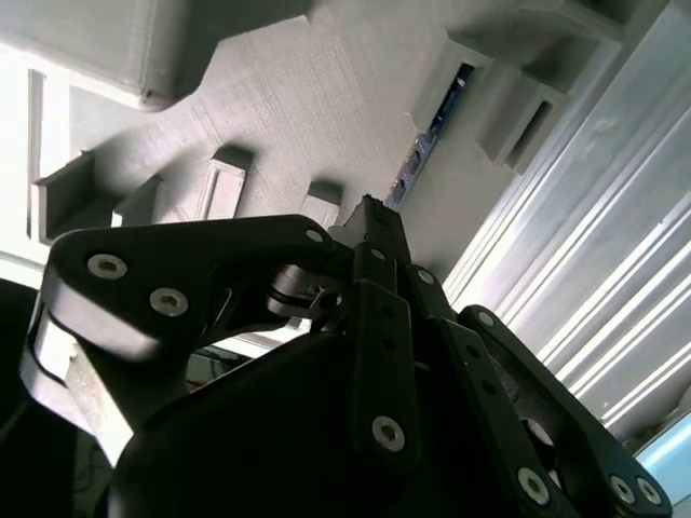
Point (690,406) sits 264 millimetres from the camera.
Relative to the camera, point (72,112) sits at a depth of 198 millimetres.
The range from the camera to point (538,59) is 178 millimetres.
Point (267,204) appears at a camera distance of 220 millimetres.
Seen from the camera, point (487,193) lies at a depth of 212 millimetres.
